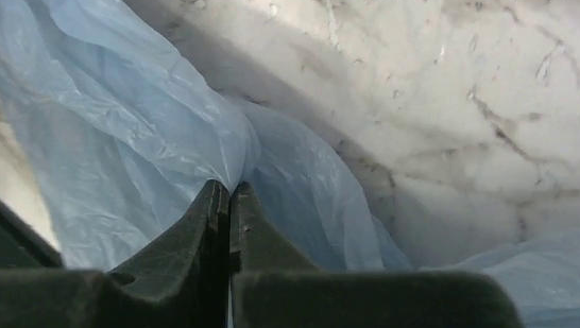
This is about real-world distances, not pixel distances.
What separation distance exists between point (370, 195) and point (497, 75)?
0.194 feet

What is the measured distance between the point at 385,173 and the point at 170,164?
7.7cm

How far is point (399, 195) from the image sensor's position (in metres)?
0.168

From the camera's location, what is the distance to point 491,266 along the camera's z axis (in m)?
0.157

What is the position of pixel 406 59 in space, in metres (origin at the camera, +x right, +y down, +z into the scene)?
(0.037, -0.034, 0.152)

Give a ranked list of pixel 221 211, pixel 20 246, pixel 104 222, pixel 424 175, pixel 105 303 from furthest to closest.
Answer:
1. pixel 20 246
2. pixel 104 222
3. pixel 424 175
4. pixel 221 211
5. pixel 105 303

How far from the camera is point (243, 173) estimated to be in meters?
0.151

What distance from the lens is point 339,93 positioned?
16.5cm

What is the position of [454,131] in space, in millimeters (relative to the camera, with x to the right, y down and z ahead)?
(52, -11, 153)

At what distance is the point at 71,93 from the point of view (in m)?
0.174

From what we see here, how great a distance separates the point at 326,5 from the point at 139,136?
8.2 cm

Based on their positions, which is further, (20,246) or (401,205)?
(20,246)

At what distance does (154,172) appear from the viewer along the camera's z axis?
17.4 cm

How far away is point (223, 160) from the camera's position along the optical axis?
151 mm

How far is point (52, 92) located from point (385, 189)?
0.135 meters

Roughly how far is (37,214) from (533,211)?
26.2 centimetres

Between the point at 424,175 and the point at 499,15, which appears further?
the point at 424,175

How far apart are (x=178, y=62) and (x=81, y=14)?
4.8cm

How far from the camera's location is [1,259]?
0.309m

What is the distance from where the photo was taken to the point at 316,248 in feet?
0.553

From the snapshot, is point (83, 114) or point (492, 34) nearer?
point (492, 34)

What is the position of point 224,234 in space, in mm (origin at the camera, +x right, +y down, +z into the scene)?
(-15, 15, 103)

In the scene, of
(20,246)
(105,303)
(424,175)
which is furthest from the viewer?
(20,246)
